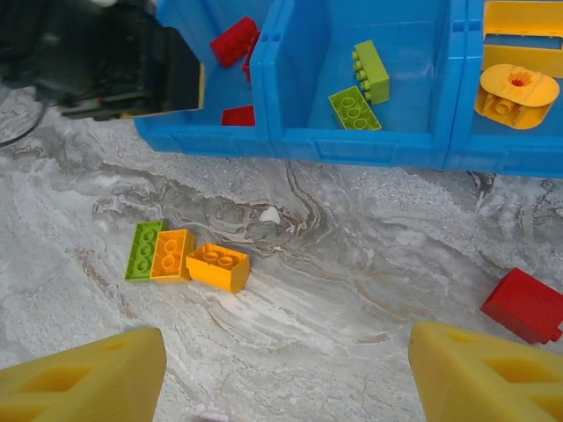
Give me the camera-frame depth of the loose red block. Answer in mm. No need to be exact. about 229mm
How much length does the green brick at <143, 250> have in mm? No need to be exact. about 64mm
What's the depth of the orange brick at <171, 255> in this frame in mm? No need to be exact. about 325mm
